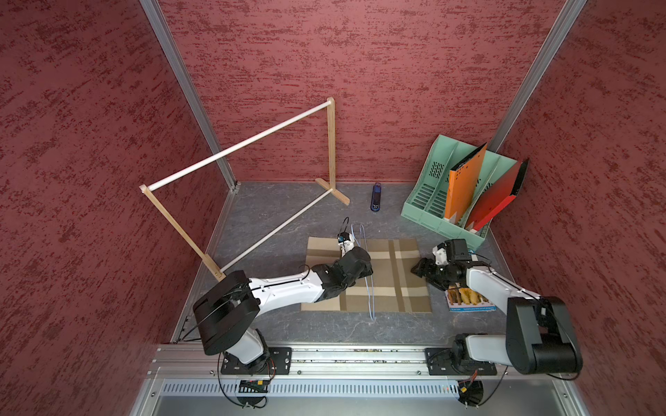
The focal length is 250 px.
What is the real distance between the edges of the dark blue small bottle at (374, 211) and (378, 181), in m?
0.15
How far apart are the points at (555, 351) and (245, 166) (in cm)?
120.6
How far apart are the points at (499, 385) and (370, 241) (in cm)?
58.0
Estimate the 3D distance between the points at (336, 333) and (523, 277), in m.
0.71
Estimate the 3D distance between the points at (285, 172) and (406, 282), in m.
0.75
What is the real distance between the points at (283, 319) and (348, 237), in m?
0.36
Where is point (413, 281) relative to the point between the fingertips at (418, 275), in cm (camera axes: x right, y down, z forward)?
-2.4, 1.6, -2.2
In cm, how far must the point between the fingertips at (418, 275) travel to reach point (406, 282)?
5.3
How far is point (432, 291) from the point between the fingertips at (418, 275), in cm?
7.1
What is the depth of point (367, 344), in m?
0.80
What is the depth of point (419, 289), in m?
0.89
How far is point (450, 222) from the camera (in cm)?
99.0
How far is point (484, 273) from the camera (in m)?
0.61
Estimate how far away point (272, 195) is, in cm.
119.0
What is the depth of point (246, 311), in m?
0.43
